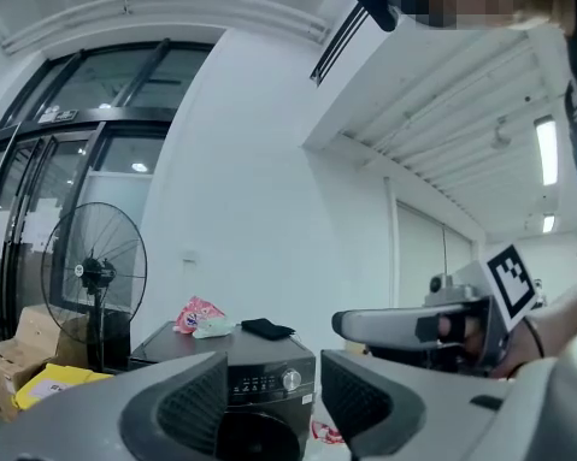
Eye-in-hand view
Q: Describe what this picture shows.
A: A gripper's dark jaws point toward a dark front-loading washing machine with a pink bag and a black cloth on top, in a white-walled room with glass doors on the left.
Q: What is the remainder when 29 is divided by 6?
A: The remainder is 5.
Q: Which one is more distant from the lens: point column 388, row 213 or the knob at column 290, row 379?
A: Point column 388, row 213, by depth.
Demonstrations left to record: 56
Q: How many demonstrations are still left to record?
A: 56 demonstrations
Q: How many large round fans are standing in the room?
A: One fan.
Q: In three-dimensional space, how far apart are the knob at column 290, row 379 and point column 345, row 386?
A: Somewhere around 0.54 m.
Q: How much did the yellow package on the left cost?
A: I can't tell its price from the photo.
